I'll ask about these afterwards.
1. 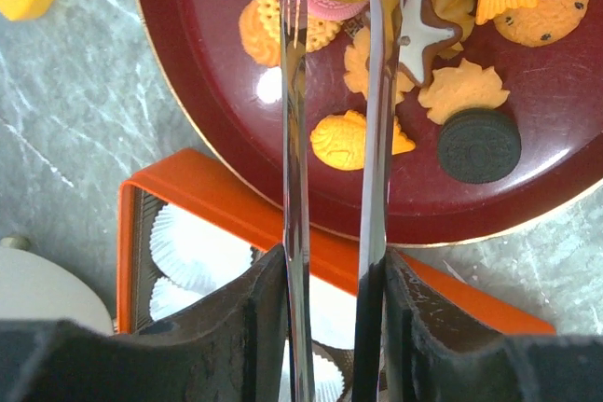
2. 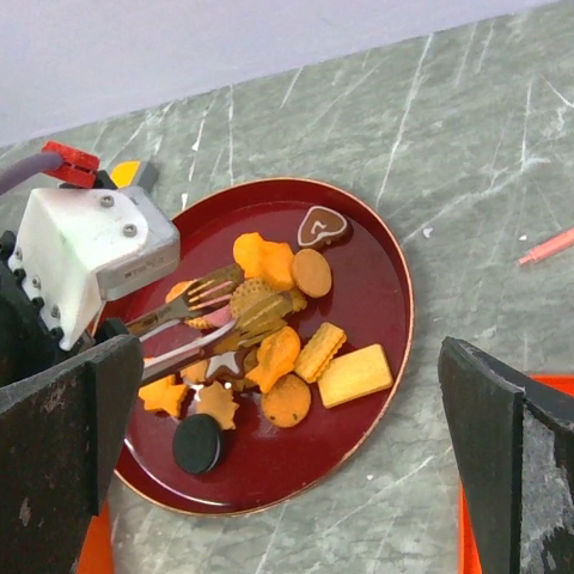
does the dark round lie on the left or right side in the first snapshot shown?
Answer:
Right
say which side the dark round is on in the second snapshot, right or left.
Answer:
Left
